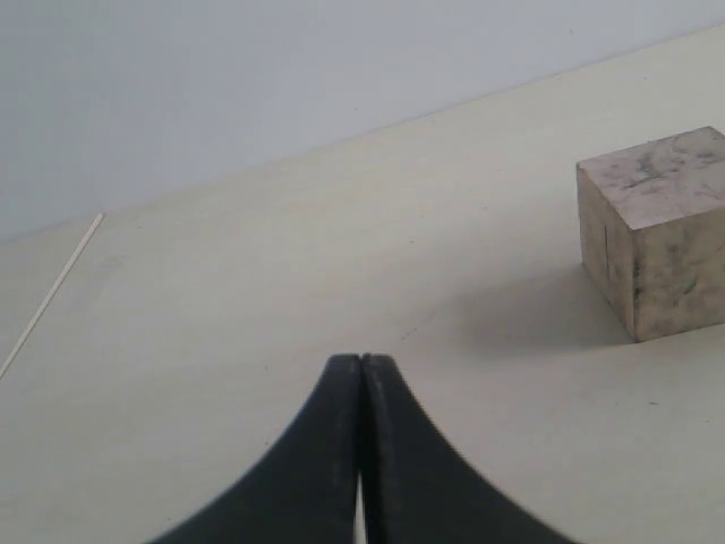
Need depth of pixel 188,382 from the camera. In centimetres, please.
about 40.8cm
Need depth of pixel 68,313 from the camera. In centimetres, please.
about 54.1cm
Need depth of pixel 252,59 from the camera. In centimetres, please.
about 61.7cm
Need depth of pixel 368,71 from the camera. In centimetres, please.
about 62.5cm
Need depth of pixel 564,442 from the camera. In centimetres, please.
about 28.0cm
